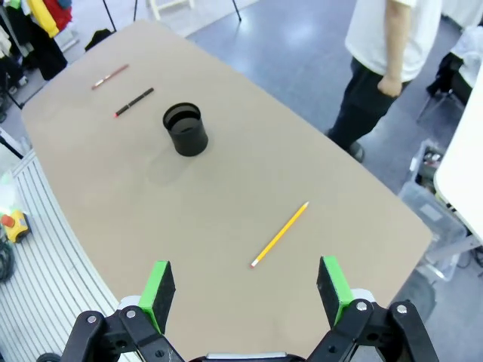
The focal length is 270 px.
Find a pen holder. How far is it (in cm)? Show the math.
Location: (182, 120)
Opposite edges: (175, 105), (199, 153)
Apparent size = √((199 − 175)² + (153 − 105)²) = 54 px
Physical size ≈ 12.2 cm
Distance = focal length × physical size ÷ apparent size = 270 × 12.2 ÷ 54 = 61.0 cm
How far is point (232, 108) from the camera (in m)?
0.675
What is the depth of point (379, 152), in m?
1.638
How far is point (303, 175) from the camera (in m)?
0.595
